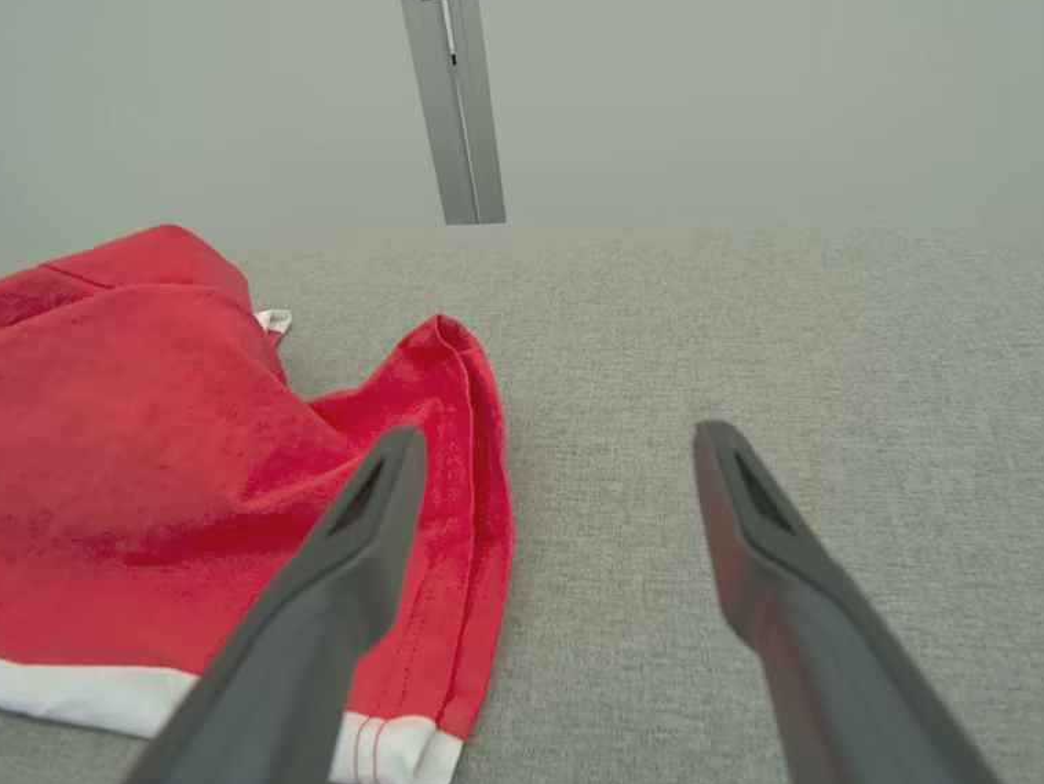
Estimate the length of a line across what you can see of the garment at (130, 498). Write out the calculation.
True size: about 15.8 cm
Opposite edges: (81, 722), (190, 234)
Apparent size = sqrt((190 - 81)^2 + (722 - 234)^2) = 500 px
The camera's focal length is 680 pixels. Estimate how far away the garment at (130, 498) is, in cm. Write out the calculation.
Distance = focal length * true size / apparent size = 680 * 15.8 / 500 = 21.5 cm
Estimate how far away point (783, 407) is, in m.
0.256
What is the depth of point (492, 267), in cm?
37.9
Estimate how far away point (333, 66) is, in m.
0.697
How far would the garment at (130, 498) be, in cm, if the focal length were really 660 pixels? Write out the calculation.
Distance = focal length * true size / apparent size = 660 * 15.8 / 500 = 20.9 cm
